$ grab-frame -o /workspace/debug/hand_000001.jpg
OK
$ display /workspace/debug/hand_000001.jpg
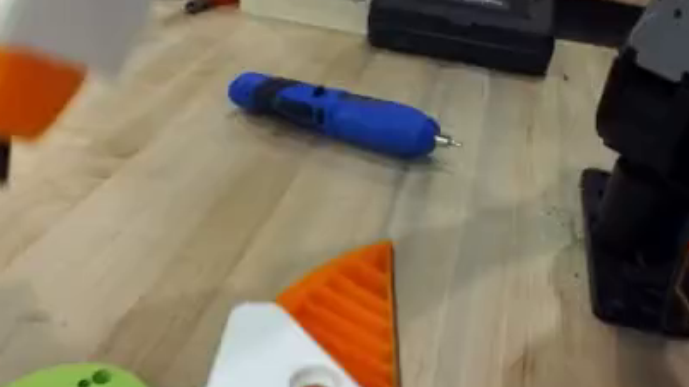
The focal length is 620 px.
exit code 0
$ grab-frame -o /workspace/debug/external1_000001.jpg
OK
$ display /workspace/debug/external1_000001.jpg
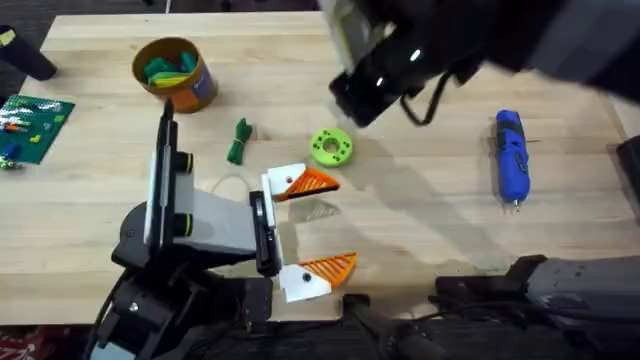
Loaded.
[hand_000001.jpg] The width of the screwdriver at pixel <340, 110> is 46 mm.
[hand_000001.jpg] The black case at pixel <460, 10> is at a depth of 785 mm.
